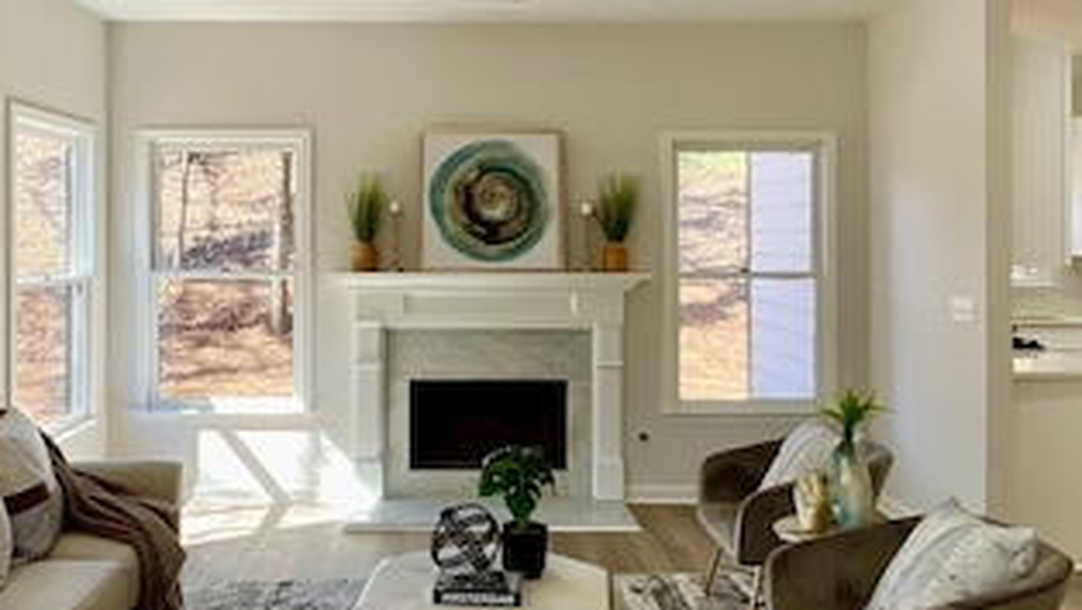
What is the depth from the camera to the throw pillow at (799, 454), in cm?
376.0
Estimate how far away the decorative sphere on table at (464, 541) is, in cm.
314.1
